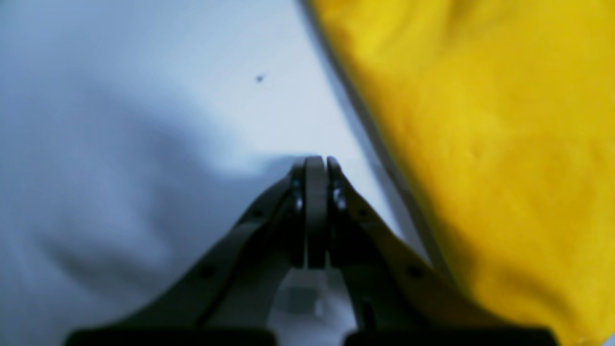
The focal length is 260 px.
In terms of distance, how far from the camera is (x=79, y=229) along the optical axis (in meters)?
0.143

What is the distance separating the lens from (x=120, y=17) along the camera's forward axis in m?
0.122

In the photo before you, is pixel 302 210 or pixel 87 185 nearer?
pixel 302 210

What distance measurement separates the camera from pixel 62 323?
0.499ft

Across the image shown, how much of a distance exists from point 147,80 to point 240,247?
0.103 meters

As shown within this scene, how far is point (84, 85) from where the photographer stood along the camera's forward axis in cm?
13.0

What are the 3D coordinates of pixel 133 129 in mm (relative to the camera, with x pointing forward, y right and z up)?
(128, -89, 23)

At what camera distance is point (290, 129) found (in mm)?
121

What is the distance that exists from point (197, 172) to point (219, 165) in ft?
0.039

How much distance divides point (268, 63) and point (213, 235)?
87 millimetres

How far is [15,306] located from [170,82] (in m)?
0.178

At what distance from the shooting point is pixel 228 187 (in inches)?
4.97

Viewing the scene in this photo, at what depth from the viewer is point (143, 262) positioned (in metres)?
0.138

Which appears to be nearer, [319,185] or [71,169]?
[319,185]

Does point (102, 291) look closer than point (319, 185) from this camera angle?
No

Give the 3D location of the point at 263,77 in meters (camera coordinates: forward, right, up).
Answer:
(0.118, -0.022, 0.045)

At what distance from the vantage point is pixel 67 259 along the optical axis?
0.147 meters

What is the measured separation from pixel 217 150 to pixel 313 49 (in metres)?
0.064

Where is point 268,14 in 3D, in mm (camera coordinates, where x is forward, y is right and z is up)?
(115, -19, 71)

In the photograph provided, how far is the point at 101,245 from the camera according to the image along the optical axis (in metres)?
0.142

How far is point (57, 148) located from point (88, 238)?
0.169ft
